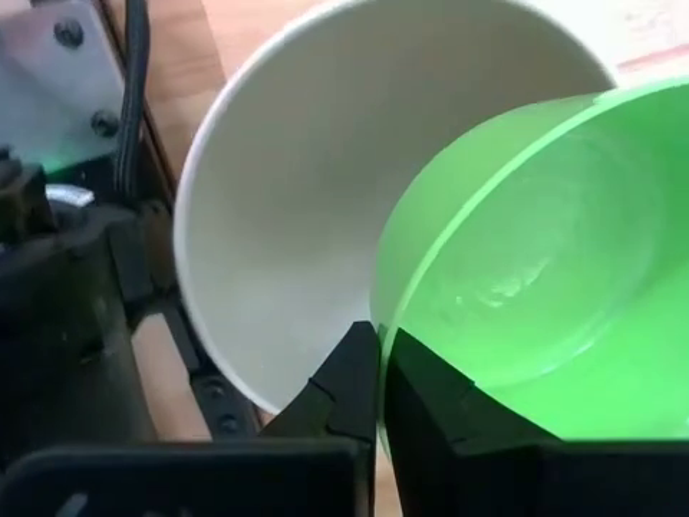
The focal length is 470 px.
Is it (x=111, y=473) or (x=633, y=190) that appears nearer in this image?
(x=111, y=473)

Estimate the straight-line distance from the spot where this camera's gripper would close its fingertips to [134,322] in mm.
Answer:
75

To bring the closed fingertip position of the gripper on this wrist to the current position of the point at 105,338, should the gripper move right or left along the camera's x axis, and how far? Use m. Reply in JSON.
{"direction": "left", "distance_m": 0.051}

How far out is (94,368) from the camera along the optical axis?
78 mm

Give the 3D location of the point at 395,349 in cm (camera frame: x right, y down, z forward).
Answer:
(1.0, 1.8, 9.1)

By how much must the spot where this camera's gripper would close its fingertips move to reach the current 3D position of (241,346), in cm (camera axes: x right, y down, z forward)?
(-4.6, 1.3, 6.1)

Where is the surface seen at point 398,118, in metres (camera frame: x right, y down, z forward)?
(0.021, -0.054, 0.182)

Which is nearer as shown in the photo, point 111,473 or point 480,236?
point 111,473

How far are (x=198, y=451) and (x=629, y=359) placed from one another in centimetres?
16.0

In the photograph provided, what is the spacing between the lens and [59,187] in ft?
0.526

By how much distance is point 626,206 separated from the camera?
0.470 ft

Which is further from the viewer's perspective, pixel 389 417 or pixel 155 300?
pixel 155 300

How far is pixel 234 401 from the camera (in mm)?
223

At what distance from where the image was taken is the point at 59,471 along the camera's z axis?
35 millimetres

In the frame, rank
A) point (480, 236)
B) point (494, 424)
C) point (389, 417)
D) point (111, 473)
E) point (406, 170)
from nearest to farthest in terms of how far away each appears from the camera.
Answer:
point (111, 473) < point (494, 424) < point (389, 417) < point (480, 236) < point (406, 170)

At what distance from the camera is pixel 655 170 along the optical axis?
0.136 meters

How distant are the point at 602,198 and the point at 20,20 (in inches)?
7.99

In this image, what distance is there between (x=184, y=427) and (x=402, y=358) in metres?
0.179

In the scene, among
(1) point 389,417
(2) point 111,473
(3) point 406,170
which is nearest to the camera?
(2) point 111,473

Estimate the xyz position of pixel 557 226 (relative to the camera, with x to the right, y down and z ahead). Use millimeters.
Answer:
(65, -10, 143)

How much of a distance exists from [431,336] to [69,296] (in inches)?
3.92

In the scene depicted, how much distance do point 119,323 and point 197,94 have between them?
4.67 inches

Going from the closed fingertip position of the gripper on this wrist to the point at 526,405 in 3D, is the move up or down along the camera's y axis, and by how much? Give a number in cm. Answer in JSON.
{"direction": "down", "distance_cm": 2.8}

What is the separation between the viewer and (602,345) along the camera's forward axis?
0.159m

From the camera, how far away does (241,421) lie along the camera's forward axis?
0.745ft

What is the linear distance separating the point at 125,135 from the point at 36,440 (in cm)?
11.6

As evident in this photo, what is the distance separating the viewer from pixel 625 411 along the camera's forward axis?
14.7 cm
